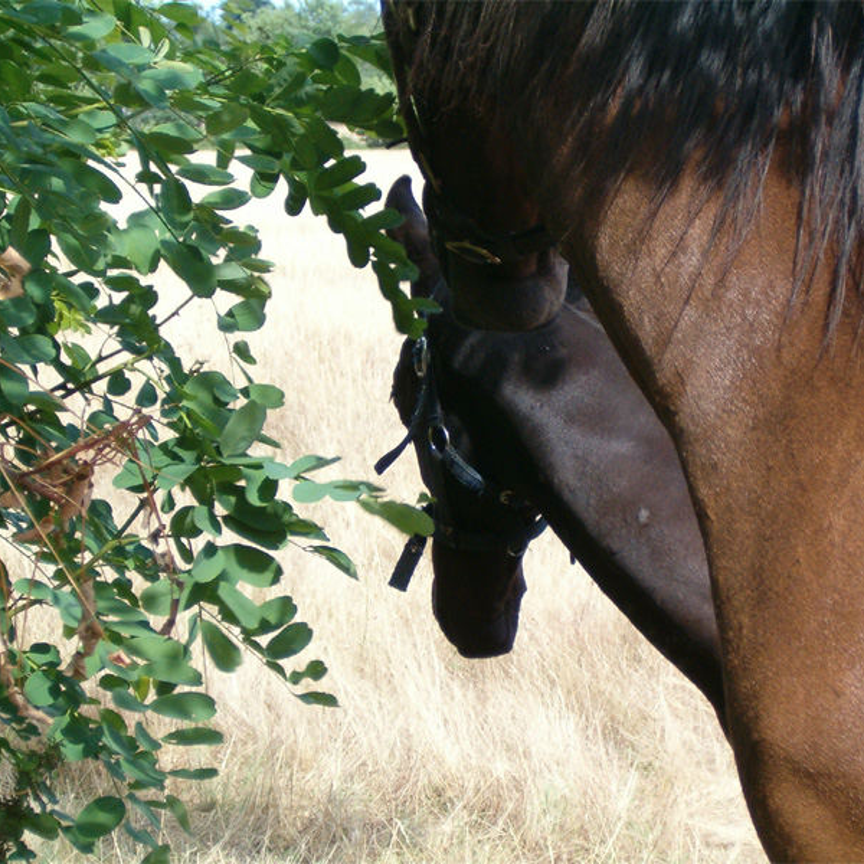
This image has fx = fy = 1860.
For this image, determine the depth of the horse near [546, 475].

About 2.69 m from the camera.

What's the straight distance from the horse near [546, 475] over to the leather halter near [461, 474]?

I'd say 0.16 m.

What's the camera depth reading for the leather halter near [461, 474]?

It's roughly 2.79 m from the lens.

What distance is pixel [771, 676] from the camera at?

1.86 m or so.

